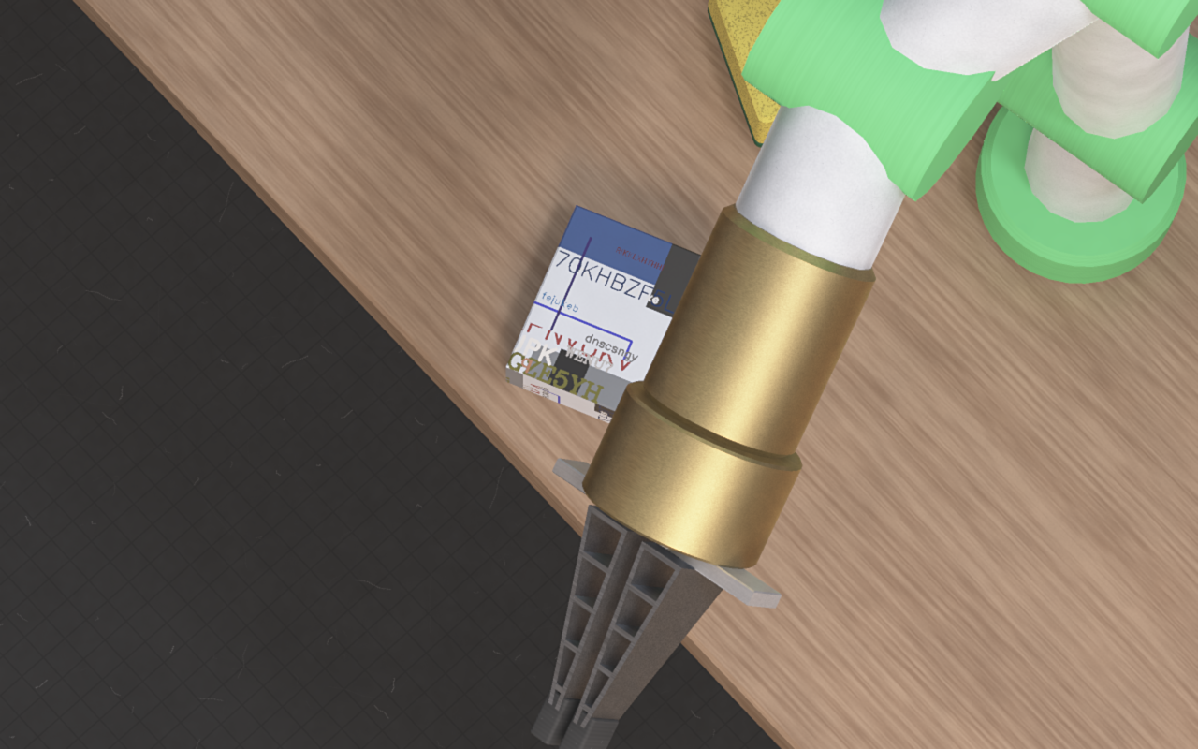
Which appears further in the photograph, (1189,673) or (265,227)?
(265,227)

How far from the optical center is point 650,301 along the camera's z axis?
204.2 centimetres

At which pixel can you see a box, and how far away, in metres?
(599, 314), 2.040 metres

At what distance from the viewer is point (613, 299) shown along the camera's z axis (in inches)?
80.39

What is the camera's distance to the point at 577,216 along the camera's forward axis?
2051 mm

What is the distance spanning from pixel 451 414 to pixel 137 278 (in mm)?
227

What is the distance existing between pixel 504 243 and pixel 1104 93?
36.6 cm

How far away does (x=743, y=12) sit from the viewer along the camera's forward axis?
2.06 metres

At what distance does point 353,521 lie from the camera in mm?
3011

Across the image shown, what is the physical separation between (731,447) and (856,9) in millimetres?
163

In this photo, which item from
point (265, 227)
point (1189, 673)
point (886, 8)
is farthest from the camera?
point (265, 227)

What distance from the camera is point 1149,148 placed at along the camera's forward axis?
6.263 ft

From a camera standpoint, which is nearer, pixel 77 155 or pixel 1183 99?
pixel 1183 99

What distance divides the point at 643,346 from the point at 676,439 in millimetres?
395

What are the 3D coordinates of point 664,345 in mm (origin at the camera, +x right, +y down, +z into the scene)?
(24, -10, 1661)

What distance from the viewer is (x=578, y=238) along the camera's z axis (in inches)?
80.66

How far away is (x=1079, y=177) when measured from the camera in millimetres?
1988

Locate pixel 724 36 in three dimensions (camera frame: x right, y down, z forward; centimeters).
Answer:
(5.7, -15.1, 207.5)
